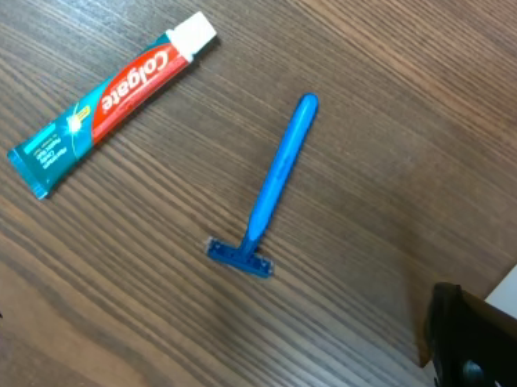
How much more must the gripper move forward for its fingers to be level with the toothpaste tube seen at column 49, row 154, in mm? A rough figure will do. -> 162 millimetres.
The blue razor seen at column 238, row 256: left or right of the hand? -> Right.
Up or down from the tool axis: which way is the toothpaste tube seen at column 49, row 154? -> Down.
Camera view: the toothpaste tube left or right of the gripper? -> Left.
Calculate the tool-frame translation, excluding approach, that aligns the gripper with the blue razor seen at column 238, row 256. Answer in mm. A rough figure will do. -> 15 millimetres to the right / 105 millimetres down.
